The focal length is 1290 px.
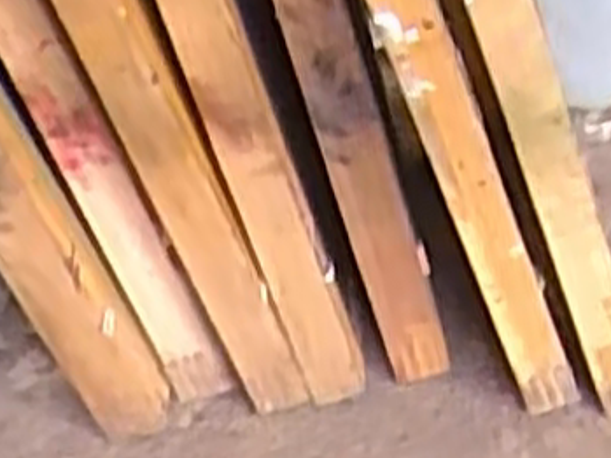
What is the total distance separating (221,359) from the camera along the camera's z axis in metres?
0.863

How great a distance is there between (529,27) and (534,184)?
0.099 metres

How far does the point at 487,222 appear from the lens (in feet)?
2.542

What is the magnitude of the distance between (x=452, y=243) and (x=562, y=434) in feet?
0.487

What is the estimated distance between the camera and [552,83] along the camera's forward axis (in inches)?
28.15

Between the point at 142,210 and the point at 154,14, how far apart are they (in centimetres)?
12.0

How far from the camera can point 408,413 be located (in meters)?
0.872

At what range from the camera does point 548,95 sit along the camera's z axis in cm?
71.8

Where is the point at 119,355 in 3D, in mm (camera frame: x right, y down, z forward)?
(-112, 77, 815)

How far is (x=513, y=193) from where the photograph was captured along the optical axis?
0.762 meters

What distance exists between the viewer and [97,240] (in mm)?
810

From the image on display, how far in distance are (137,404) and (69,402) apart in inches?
2.52

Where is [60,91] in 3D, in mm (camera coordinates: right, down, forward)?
(-137, -78, 747)

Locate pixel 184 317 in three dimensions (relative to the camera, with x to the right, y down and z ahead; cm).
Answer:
(-7.5, 5.6, 83.9)

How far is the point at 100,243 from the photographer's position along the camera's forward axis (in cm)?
81.1

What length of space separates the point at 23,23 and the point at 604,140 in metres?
0.594

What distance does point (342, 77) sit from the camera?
2.495ft
